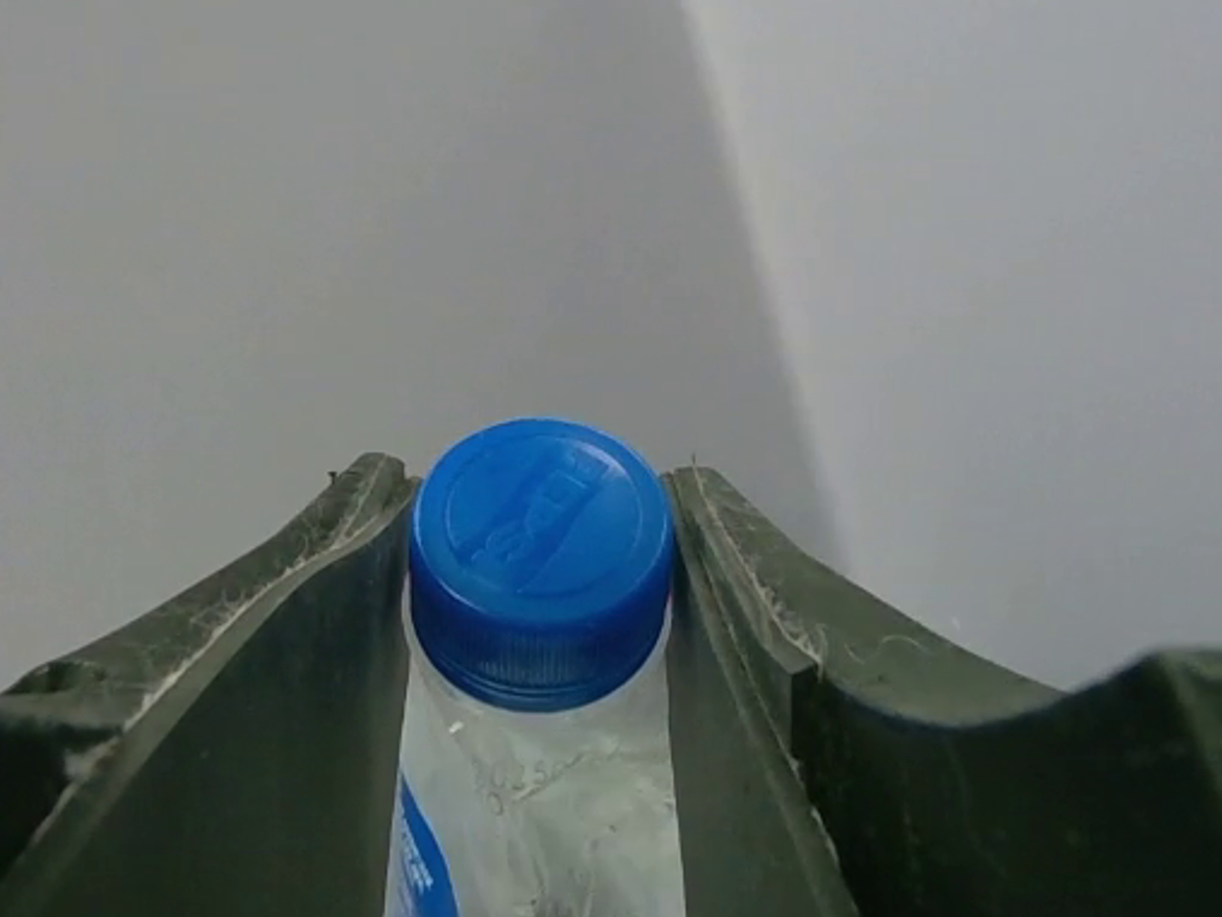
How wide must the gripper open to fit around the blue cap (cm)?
2.8
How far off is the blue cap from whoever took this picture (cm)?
11.5
